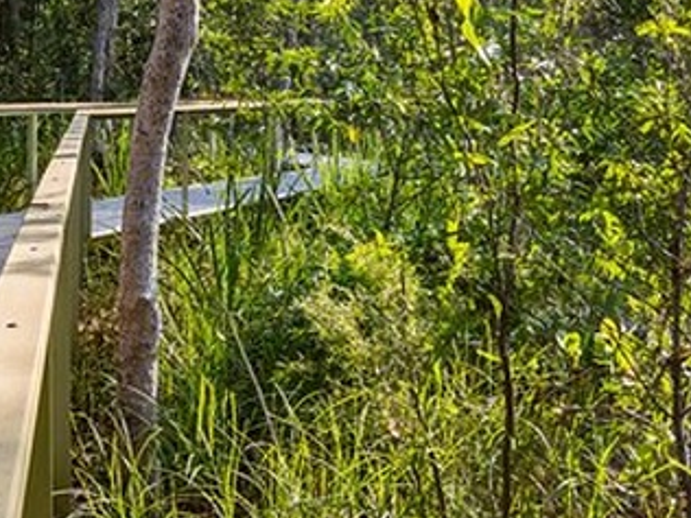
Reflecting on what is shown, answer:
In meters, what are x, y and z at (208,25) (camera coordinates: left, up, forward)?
(0.90, 1.54, 8.30)

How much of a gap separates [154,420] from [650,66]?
231cm

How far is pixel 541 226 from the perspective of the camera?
392 cm

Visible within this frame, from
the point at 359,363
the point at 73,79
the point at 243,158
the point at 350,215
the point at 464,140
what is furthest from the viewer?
the point at 73,79

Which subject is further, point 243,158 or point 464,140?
point 243,158

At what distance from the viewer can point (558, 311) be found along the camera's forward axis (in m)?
4.22

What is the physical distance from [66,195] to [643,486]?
1929 millimetres

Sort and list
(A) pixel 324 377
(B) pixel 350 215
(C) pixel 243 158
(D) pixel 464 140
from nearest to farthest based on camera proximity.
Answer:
(D) pixel 464 140 → (A) pixel 324 377 → (B) pixel 350 215 → (C) pixel 243 158

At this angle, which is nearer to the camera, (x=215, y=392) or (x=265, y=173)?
(x=215, y=392)

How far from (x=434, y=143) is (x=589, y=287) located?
0.74m

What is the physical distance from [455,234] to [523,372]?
0.71m

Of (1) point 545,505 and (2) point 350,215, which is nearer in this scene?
(1) point 545,505

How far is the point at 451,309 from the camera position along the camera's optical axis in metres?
4.08

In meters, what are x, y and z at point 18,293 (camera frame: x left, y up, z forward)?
(0.53, -0.06, 2.04)

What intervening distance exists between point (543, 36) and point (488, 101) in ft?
2.45

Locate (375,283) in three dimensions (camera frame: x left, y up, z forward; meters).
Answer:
(-0.09, -0.07, 4.16)

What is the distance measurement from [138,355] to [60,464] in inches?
34.8

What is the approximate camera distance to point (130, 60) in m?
25.6

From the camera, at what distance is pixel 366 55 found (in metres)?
5.27

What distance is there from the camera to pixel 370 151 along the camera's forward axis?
25.9 ft

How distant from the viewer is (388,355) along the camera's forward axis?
14.3ft

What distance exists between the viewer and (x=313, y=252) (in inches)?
254

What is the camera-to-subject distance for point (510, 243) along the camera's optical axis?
12.9ft
